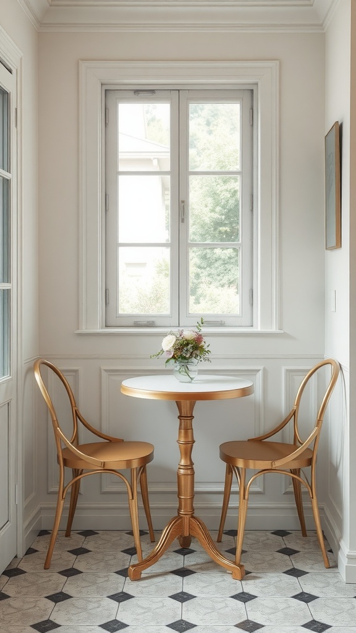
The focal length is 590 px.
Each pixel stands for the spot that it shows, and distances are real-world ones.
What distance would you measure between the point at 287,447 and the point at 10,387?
1.42m

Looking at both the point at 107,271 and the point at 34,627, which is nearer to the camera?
the point at 34,627

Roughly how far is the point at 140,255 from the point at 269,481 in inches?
58.1

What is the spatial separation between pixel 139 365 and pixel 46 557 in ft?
3.56

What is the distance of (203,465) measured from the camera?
10.9 feet

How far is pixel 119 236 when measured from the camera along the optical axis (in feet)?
11.3

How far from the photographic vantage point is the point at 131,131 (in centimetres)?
343

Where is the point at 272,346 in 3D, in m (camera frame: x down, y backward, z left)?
(0.17, -3.31, -0.53)

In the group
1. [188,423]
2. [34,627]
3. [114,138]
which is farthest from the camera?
[114,138]

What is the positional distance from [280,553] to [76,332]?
1.57m

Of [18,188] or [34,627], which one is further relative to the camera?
[18,188]

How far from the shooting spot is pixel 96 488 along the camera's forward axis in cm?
333

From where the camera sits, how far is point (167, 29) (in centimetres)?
324

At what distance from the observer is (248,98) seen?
3.39 meters

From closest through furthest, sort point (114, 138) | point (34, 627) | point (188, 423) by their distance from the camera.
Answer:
1. point (34, 627)
2. point (188, 423)
3. point (114, 138)

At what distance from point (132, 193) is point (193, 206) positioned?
36cm

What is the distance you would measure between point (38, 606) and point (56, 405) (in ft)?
3.67

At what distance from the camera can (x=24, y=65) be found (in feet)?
9.84

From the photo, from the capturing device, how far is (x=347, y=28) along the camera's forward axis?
2725 mm

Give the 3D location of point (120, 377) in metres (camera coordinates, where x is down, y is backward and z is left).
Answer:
(0.34, -3.32, 0.32)

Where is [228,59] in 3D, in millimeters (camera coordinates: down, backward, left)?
(-1413, -3260, -277)

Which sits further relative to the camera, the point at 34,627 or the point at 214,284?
the point at 214,284

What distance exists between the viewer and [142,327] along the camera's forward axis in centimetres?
344
